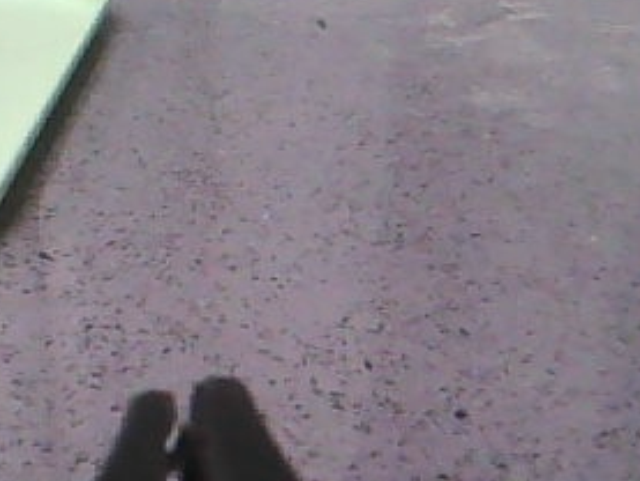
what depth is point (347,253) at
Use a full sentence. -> From where the picture was taken, point (347,253) is about 35 centimeters away.
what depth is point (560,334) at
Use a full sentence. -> From where the picture was taken, point (560,334) is about 32 centimeters away.
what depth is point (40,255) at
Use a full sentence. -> From where the picture was taken, point (40,255) is about 32 centimeters away.
